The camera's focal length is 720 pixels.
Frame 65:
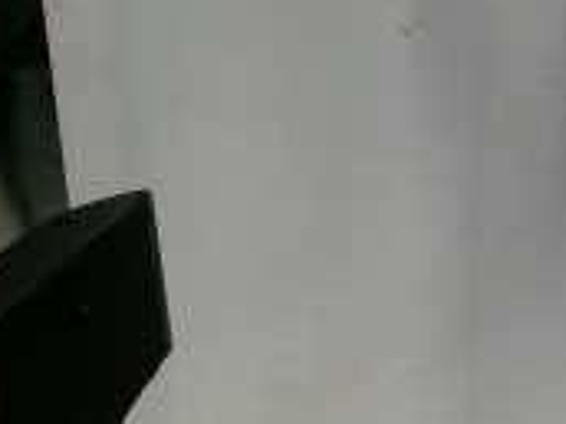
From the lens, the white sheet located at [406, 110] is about 24.2 centimeters away.
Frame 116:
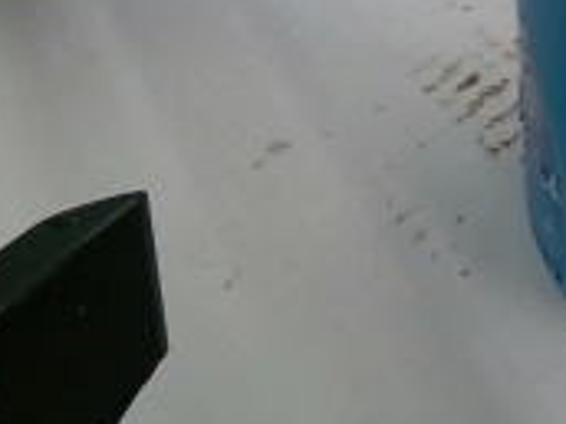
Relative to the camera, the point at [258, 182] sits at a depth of 28.4 centimeters.
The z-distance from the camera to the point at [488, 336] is 21.5 centimeters.
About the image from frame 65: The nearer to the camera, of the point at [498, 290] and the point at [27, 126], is the point at [498, 290].
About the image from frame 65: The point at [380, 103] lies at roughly 24.4 centimeters from the camera.
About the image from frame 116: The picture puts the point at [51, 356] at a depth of 7.9 centimeters.
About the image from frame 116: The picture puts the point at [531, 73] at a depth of 15.4 centimeters.
